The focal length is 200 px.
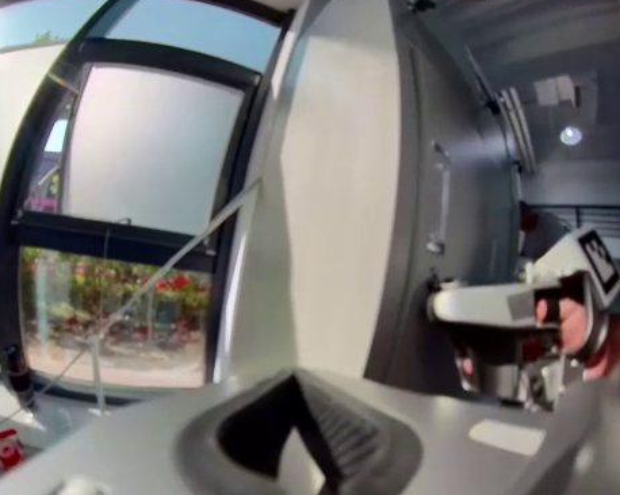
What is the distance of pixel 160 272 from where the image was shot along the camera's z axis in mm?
401

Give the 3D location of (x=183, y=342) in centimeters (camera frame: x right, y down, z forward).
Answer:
(-54.3, 40.7, 72.2)

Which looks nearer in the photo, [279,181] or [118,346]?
[279,181]

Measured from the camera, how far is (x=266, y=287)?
34.8cm

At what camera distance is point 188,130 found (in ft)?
2.32

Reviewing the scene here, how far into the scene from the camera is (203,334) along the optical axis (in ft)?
2.37

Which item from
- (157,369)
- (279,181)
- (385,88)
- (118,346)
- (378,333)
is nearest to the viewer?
(378,333)

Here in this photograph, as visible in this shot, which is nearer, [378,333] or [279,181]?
[378,333]

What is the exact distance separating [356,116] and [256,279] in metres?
0.33

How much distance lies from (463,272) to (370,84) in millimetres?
252

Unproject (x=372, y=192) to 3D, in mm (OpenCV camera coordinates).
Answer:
(55, -49, 176)

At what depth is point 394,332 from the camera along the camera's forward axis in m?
0.15

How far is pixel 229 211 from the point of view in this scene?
493 mm

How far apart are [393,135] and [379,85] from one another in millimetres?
80

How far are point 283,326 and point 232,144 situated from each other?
80.7cm

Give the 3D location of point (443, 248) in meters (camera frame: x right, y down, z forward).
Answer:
(0.140, -0.001, 0.197)

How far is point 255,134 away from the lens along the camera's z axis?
766 mm

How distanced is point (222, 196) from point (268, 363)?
66.8cm

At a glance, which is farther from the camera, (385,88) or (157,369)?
(157,369)

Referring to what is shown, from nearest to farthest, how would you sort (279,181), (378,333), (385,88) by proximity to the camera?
(378,333), (385,88), (279,181)

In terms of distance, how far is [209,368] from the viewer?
68.0 cm

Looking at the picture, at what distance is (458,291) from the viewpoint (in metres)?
0.13

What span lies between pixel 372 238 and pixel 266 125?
0.69m
